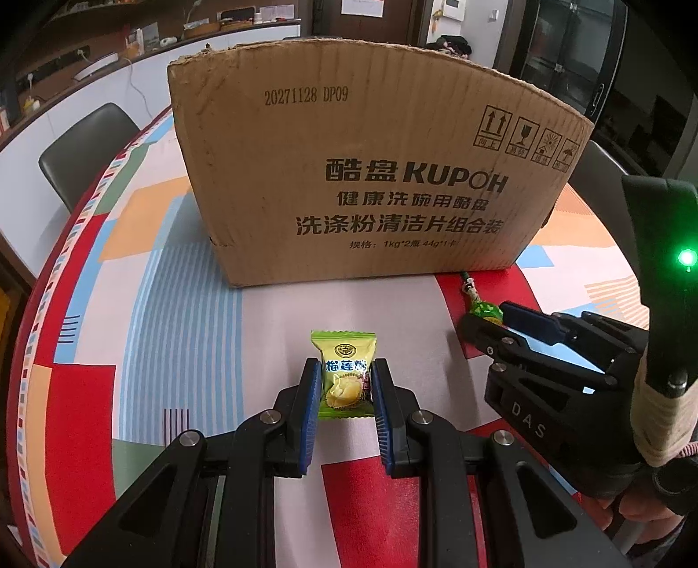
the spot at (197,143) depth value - 9.1 centimeters
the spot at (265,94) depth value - 8.1 centimeters
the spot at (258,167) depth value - 10.8 centimeters
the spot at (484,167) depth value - 12.0 centimeters
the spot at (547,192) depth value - 13.5 centimeters
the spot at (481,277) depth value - 20.6 centimeters
